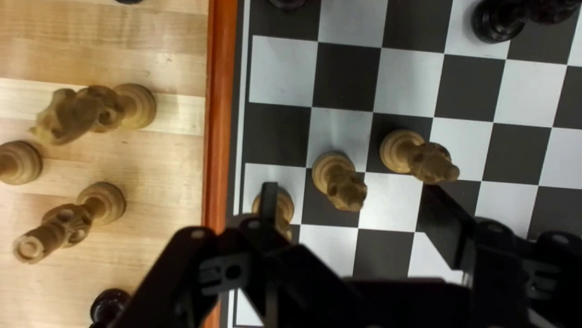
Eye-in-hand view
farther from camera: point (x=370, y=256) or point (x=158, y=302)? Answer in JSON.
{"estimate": "point (x=370, y=256)"}
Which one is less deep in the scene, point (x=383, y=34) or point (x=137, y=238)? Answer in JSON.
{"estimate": "point (x=383, y=34)"}
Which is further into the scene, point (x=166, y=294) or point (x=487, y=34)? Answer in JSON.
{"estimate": "point (x=487, y=34)"}
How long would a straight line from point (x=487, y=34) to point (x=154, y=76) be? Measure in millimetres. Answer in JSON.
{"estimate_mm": 212}
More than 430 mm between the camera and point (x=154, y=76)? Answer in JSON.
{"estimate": false}
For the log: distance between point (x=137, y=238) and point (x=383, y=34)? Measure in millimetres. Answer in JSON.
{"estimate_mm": 223}
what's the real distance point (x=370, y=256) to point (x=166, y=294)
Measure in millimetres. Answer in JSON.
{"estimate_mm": 177}
